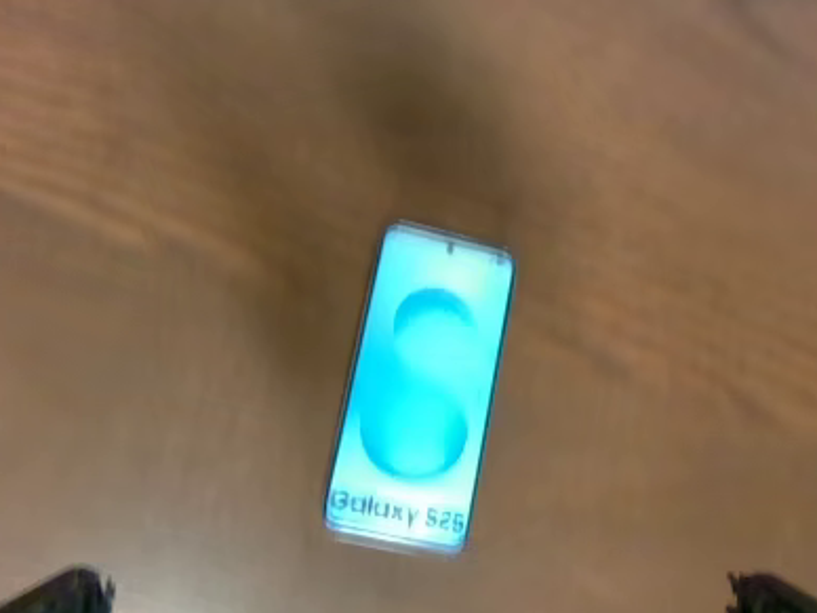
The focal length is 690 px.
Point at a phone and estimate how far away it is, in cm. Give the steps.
Position in the image: (441, 291)
Endpoints: (391, 545), (450, 235)
Span in the image = sqrt((450 - 391)**2 + (545 - 235)**2) = 316 px
Actual span ~ 15.2 cm
Depth = focal length * actual span / span in the image = 690 * 15.2 / 316 = 33.2 cm
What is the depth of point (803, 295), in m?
0.39
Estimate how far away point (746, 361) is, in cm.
37.3
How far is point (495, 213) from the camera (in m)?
0.35
